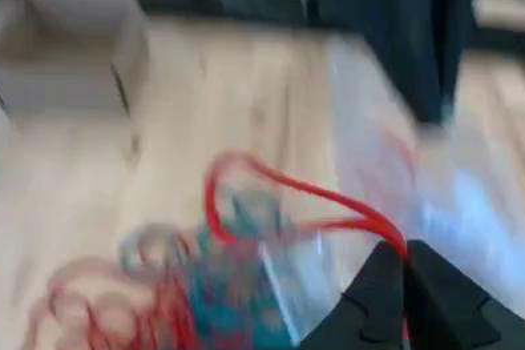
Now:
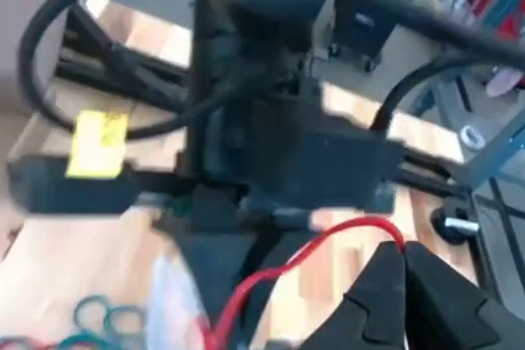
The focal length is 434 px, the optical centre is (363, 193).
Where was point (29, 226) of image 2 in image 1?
[149, 134]
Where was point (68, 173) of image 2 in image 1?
moved
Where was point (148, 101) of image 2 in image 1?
[231, 20]
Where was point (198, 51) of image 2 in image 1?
moved
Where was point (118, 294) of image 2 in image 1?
[244, 186]
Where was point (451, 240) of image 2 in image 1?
out of view
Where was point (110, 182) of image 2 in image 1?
moved
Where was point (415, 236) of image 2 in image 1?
out of view
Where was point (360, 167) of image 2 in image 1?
moved
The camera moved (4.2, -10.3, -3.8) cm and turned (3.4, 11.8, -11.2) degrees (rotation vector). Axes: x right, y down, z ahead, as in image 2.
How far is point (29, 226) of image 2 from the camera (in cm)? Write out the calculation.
Match in image 1: (149, 134)
Lens distortion: small
Without the rotation = (149, 134) rotated by (-3.4, -11.8, 11.2) degrees = (43, 99)
Shift in y = 99 - 226 = -127 px
Pixels from centre = 99 - 193 = -94 px
Depth = (focal length · move down - pixels from centre · move ahead) / shift = (434 · (-10.3) - (-94) · (-3.8)) / (-127) = (-4470.2 - 357.2) / (-127) = -4827.4 / (-127) = 38.0 cm
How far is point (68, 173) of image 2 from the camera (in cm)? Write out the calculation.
Match in image 1: it moved, so can't triangulate
Estimated depth ≈ 14.5 cm
